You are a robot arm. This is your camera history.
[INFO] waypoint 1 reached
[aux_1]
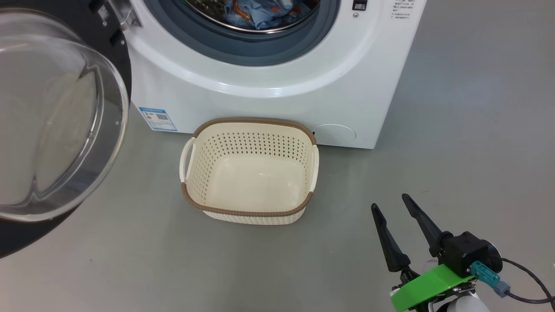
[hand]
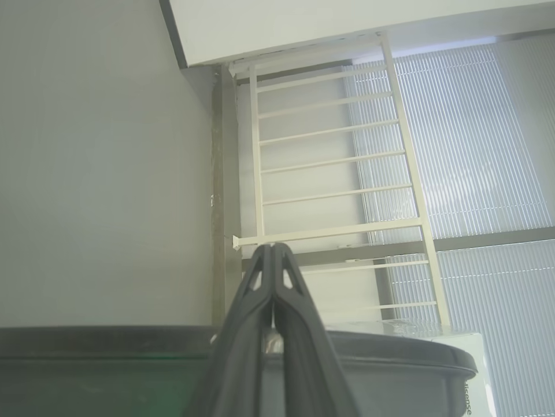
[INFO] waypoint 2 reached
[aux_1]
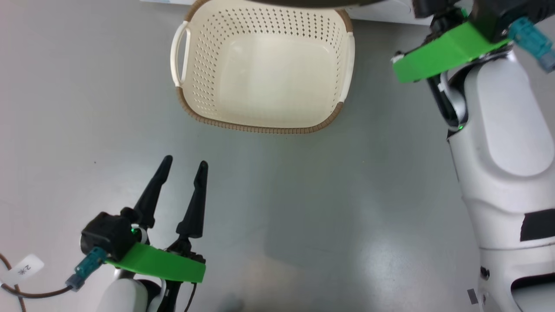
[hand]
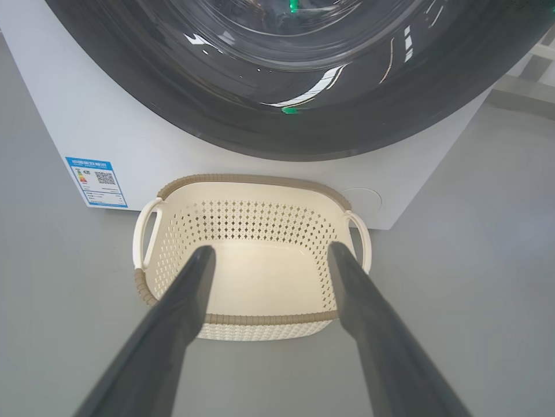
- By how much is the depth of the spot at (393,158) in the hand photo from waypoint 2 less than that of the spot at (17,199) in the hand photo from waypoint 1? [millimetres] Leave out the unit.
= 71
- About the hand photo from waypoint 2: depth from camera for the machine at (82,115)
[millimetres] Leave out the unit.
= 347
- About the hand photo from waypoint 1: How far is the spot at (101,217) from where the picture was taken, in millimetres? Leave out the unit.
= 659
